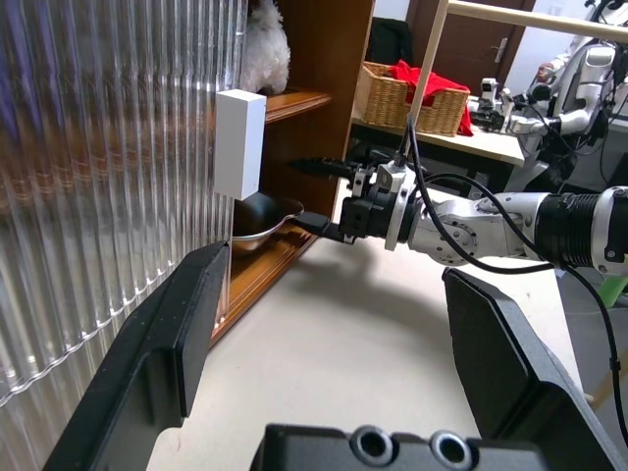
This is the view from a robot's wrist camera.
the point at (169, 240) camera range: 21.2 centimetres
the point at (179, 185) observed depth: 20.5 centimetres
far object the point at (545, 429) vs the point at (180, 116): the point at (180, 116)
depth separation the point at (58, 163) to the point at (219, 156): 8.9 centimetres
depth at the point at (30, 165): 12.7 centimetres
